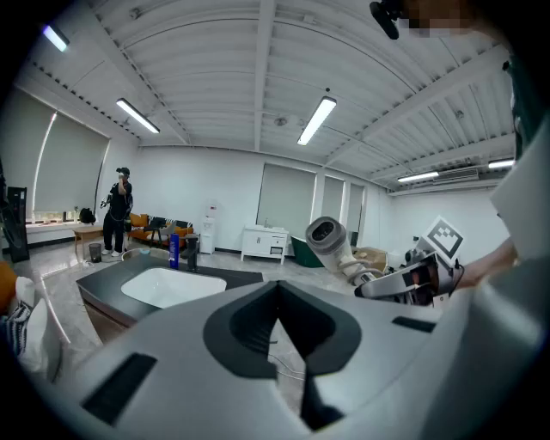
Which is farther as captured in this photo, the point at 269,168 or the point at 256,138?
the point at 269,168

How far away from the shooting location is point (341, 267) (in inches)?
8.35

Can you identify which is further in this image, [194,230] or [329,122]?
[194,230]

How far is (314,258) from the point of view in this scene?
2598 millimetres

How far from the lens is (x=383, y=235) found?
3.583 meters

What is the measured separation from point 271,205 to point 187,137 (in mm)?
2586

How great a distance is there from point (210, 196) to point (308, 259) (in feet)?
8.474

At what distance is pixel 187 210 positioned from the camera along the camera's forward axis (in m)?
2.706

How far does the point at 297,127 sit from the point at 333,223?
8.103 feet

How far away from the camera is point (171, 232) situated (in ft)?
5.996

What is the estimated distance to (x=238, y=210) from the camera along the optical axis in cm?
293.3

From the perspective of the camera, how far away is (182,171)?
263.9 centimetres

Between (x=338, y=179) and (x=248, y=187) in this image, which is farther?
(x=338, y=179)

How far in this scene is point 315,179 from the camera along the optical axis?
10.721 feet

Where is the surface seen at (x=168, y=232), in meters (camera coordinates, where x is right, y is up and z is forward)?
(-1.774, -0.199, 1.763)

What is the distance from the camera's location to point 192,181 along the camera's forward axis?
270.3 cm

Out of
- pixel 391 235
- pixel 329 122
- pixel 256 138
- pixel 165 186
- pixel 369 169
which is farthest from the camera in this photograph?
pixel 391 235

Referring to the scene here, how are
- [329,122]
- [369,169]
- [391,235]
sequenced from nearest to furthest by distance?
[329,122] < [369,169] < [391,235]

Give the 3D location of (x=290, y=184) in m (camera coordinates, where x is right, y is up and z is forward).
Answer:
(0.362, 0.902, 3.165)

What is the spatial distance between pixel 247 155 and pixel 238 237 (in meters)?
1.998

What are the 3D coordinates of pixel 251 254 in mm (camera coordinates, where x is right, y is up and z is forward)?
(-509, -704, 2567)

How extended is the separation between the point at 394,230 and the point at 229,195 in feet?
16.652

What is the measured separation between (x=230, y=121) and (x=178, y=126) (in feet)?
3.774
